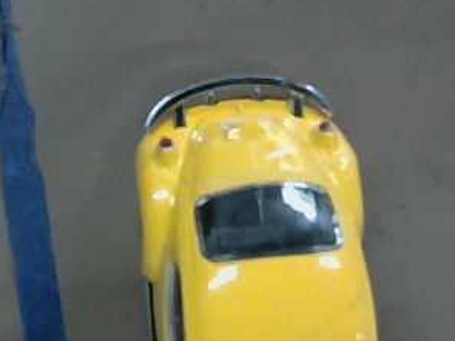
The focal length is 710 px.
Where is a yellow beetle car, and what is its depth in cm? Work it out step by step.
Pixel: (249, 175)
Endpoints: (153, 312), (371, 293)
Apparent size = √((371 − 153)² + (312 − 293)²) = 219 px
Actual size ≈ 4.4 cm
Distance = focal length × actual size / apparent size = 710 × 4.4 / 219 = 14.3 cm
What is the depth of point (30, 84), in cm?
16.8
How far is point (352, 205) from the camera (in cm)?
14.9
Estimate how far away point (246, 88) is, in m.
0.169
